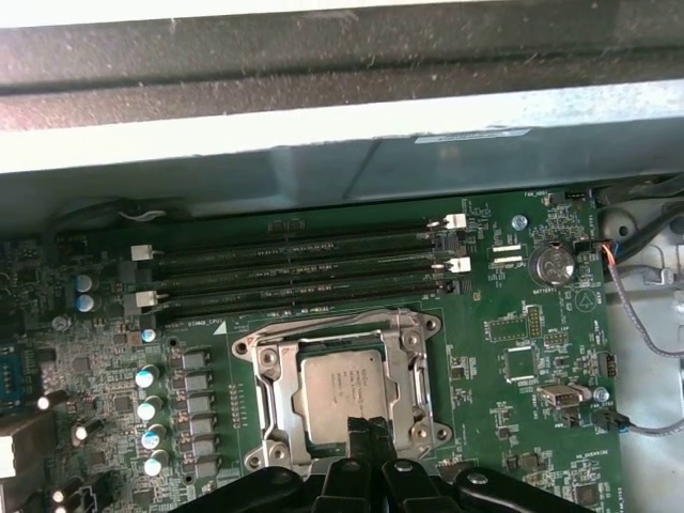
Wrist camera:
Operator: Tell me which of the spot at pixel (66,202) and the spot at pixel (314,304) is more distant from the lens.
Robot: the spot at pixel (314,304)
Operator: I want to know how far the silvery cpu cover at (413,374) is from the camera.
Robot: 20.6 centimetres
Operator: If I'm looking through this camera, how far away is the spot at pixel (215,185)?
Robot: 15.2 centimetres
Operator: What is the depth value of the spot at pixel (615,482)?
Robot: 22.2 centimetres
